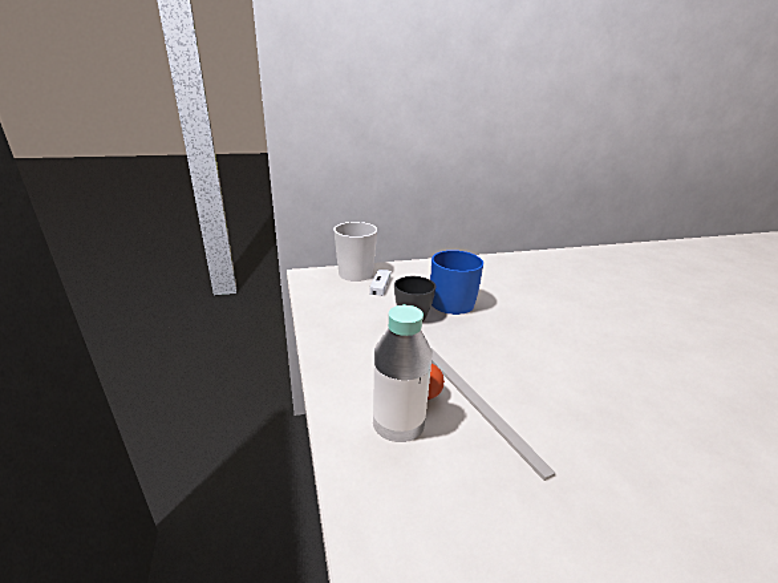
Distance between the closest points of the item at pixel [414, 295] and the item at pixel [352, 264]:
9.8cm
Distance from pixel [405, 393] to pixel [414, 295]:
20.9cm
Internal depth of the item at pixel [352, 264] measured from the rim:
7.3cm
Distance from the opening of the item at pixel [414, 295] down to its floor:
4.6cm
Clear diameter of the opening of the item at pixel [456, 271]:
6.9cm
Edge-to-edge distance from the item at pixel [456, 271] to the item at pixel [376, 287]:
7.1cm
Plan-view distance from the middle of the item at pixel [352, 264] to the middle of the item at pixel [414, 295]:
16.0cm
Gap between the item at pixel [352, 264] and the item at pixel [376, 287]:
0.9cm
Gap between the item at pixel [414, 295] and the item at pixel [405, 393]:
15.6cm
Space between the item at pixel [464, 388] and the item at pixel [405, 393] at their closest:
5.7cm
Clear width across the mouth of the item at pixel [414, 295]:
5.3cm
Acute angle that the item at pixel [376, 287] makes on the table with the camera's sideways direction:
79 degrees
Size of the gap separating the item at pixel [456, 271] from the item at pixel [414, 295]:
0.9cm
